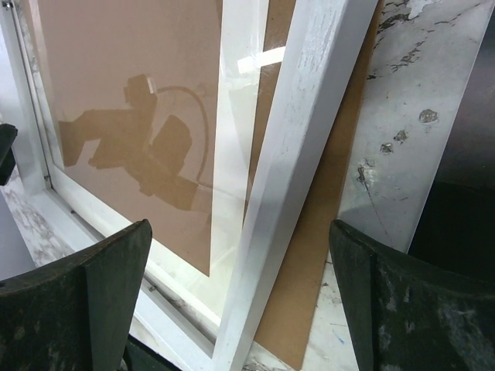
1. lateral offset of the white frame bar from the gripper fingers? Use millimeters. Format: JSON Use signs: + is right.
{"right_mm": 33}
